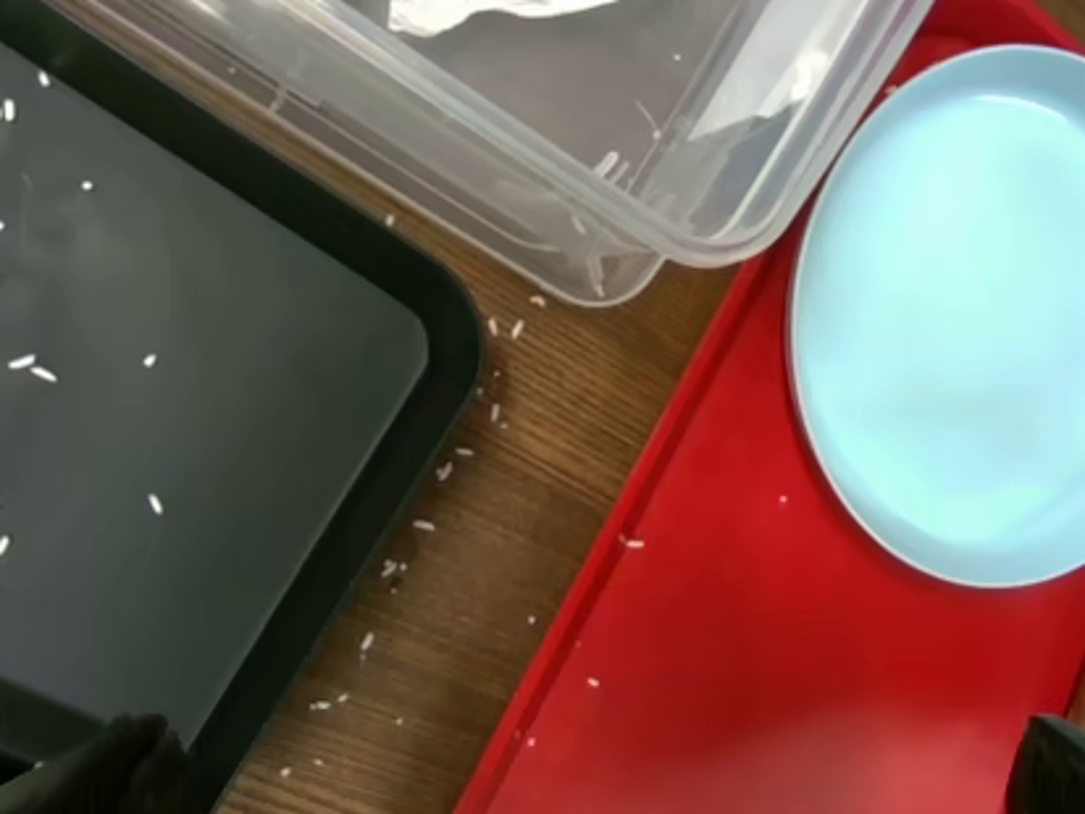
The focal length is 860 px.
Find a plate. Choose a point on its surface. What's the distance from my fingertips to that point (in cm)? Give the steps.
Where the fingertips would meet: pixel (594, 761), depth ≈ 9.5 cm
Plate: pixel (999, 316), depth ≈ 30.9 cm
Ahead = object depth - fingertip depth = 30.9 - 9.5 = 21.4 cm
Right of the fingertips ≈ 14.5 cm
Down from the fingertips ≈ -8.6 cm
Total distance = √(ahead² + right² + down²) = √(21.4² + 14.5² + (-8.6)²) = 27.2 cm
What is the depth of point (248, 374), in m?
0.239
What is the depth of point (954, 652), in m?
0.325
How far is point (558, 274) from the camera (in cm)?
25.8
